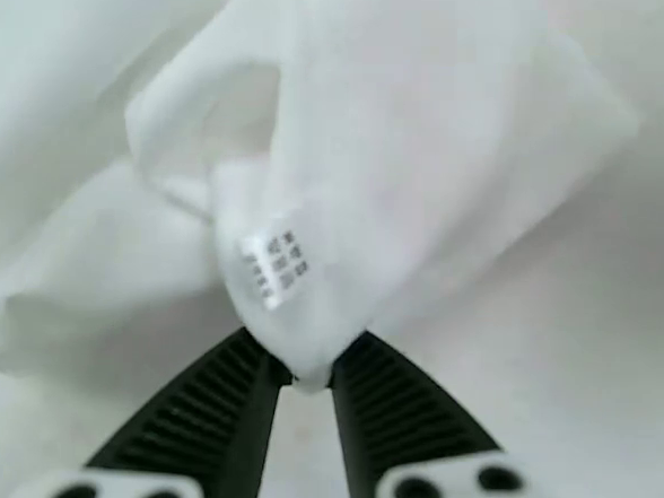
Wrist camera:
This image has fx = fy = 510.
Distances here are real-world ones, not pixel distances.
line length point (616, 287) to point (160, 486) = 0.125 metres
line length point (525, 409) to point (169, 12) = 0.155 metres
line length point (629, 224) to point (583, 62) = 0.044 metres
